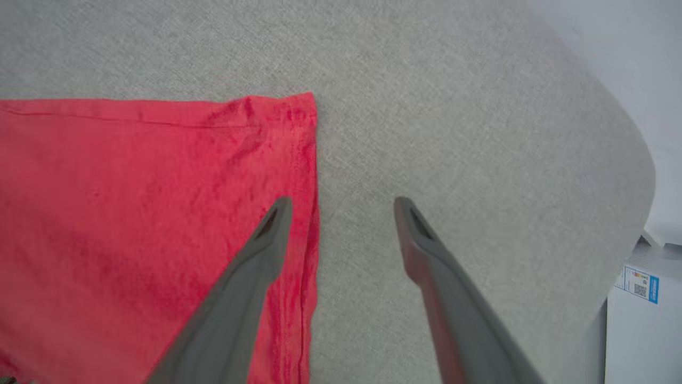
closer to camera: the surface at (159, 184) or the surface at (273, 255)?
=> the surface at (273, 255)
